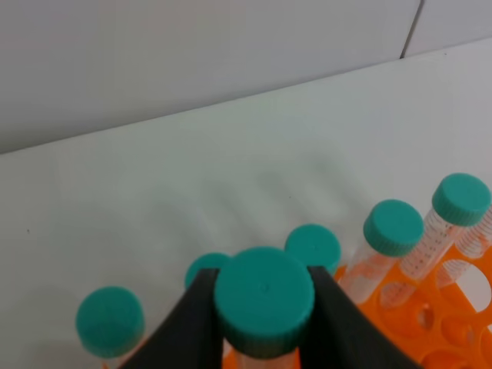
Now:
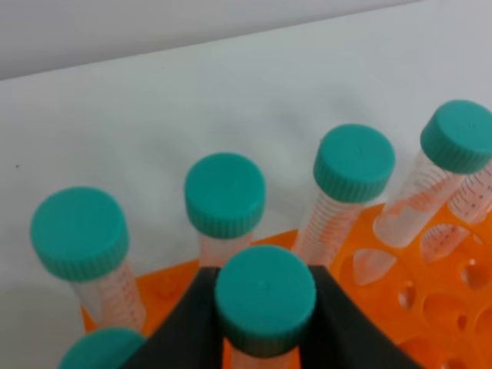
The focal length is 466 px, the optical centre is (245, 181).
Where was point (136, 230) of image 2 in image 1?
[141, 287]
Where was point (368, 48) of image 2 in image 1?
[339, 114]
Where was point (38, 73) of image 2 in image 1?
[52, 145]
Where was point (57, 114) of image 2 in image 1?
[70, 183]
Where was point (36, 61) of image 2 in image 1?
[50, 134]
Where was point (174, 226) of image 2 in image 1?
[173, 283]
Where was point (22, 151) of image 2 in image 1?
[41, 218]
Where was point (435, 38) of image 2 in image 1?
[397, 103]
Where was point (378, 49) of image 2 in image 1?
[348, 115]
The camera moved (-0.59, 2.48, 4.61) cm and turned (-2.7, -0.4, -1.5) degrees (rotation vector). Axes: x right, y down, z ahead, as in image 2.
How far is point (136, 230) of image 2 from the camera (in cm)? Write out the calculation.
Same point in image 1: (141, 287)
Lens distortion: small
Without the rotation = (141, 287) rotated by (2.7, 0.4, 1.5) degrees = (143, 261)
Shift in y = 261 − 230 = 31 px
Pixels from centre = 261 − 181 = 80 px
Depth = (focal length × move down − pixels from centre × move ahead) ÷ shift = (466 × 2.48 − 80 × 4.61) ÷ 31 = (1155.68 − 368.8) ÷ 31 = 786.88 ÷ 31 = 25.4 cm
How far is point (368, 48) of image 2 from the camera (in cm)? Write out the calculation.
Same point in image 1: (339, 114)
Lens distortion: small
Without the rotation = (339, 114) rotated by (2.7, 0.4, 1.5) degrees = (345, 94)
Shift in y = 94 − 48 = 46 px
Pixels from centre = 94 − 181 = -87 px
Depth = (focal length × move down − pixels from centre × move ahead) ÷ shift = (466 × 2.48 − (-87) × 4.61) ÷ 46 = (1155.68 − (-401.07)) ÷ 46 = 1556.75 ÷ 46 = 33.8 cm
